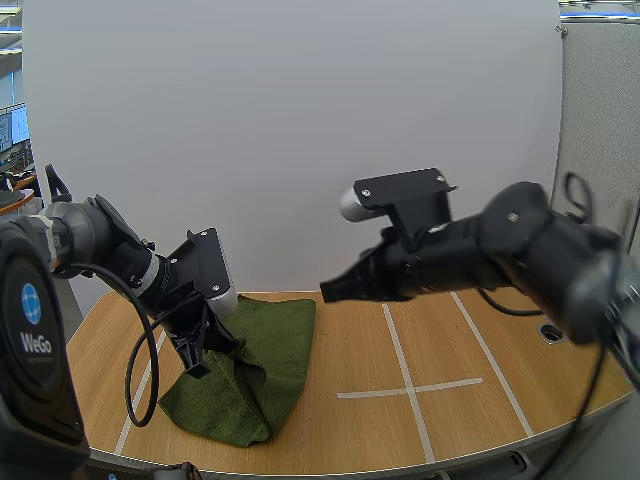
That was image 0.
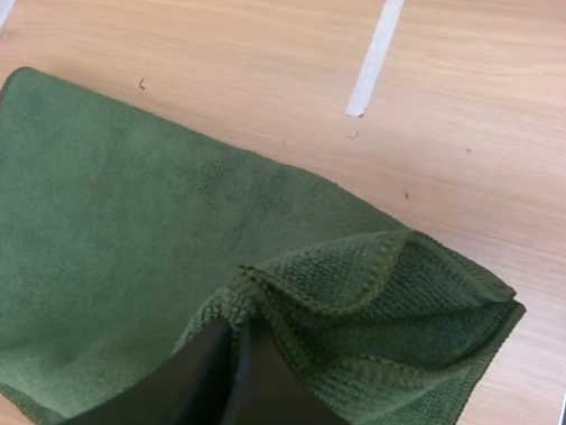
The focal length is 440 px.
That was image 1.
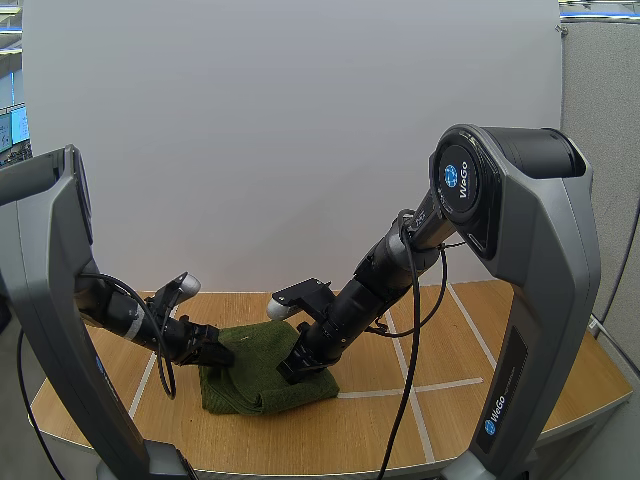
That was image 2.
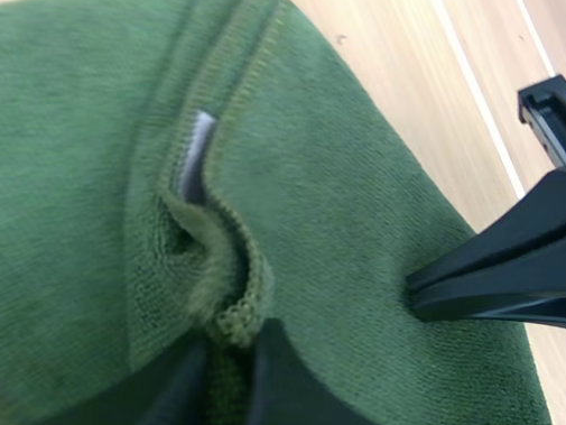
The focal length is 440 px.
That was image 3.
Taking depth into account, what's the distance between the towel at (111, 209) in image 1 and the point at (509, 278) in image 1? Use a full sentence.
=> The direct distance between the towel at (111, 209) in image 1 and the point at (509, 278) in image 1 works out to 24.1cm.
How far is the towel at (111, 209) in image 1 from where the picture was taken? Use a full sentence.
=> Relative to the camera, the towel at (111, 209) in image 1 sits at a depth of 28.3cm.
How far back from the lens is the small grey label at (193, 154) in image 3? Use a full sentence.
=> The picture puts the small grey label at (193, 154) in image 3 at a depth of 14.0cm.
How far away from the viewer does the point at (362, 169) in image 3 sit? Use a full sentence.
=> The point at (362, 169) in image 3 appears at a camera distance of 17.9cm.
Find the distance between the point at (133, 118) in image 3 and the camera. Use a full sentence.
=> Relative to the camera, the point at (133, 118) in image 3 sits at a depth of 13.9cm.
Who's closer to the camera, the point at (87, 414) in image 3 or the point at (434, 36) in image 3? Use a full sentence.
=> Of the two, the point at (87, 414) in image 3 and the point at (434, 36) in image 3, the one nearest the camera is the point at (87, 414) in image 3.
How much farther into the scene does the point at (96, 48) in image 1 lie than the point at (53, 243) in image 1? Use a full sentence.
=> The front-to-back separation from the point at (53, 243) in image 1 back to the point at (96, 48) in image 1 is 4.7cm.
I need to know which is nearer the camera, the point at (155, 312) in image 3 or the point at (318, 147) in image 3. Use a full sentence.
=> Comparing the point at (155, 312) in image 3 with the point at (318, 147) in image 3, the nearer to the camera is the point at (155, 312) in image 3.
